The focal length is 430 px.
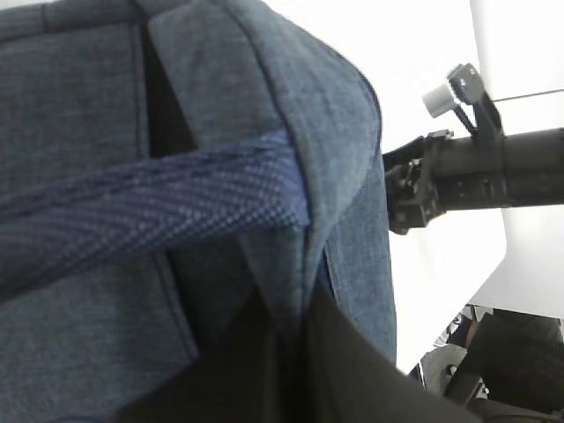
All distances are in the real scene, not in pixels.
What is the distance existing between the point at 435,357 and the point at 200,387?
4.187 feet

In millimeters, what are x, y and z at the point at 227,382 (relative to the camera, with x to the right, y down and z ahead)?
(-8, 28, 66)

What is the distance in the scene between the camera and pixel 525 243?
30.54 inches

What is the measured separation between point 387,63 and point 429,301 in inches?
12.01

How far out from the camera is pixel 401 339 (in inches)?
20.14

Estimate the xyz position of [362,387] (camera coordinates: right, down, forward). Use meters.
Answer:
(0.012, 0.029, 0.066)

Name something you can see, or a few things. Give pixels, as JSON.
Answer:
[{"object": "bag fabric", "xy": [334, 132]}]

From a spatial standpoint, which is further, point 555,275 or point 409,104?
point 555,275

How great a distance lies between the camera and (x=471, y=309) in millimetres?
1165

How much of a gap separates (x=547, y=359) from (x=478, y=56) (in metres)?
0.722

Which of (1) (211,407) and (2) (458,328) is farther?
(2) (458,328)

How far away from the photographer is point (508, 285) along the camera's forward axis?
82.2cm

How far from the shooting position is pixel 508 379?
1062 mm

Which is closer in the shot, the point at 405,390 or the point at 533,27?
the point at 405,390

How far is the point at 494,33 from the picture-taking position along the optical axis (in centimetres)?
70.7

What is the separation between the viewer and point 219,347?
0.078 m

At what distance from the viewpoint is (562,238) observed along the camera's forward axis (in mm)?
730
